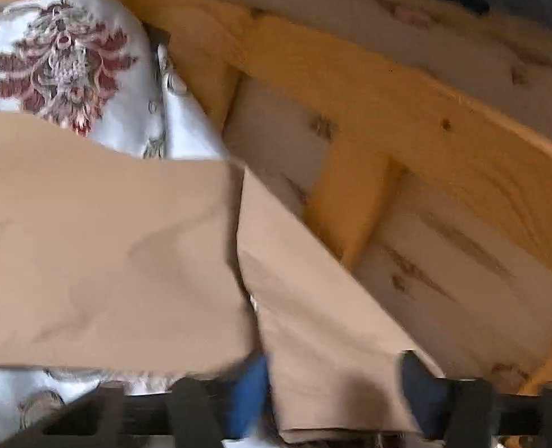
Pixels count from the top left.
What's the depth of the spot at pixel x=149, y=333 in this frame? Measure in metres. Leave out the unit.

0.184

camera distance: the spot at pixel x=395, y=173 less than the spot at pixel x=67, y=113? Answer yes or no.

Yes.

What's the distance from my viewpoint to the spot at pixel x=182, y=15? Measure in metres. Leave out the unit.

0.410

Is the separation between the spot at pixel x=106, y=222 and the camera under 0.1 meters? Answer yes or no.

No.

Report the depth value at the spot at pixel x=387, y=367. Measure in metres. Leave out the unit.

0.181

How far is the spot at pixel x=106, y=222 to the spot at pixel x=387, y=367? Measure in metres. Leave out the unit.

0.200

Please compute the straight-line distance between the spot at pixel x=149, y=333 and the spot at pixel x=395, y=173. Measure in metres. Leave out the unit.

0.175

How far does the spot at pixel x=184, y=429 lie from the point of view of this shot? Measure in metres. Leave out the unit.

0.071

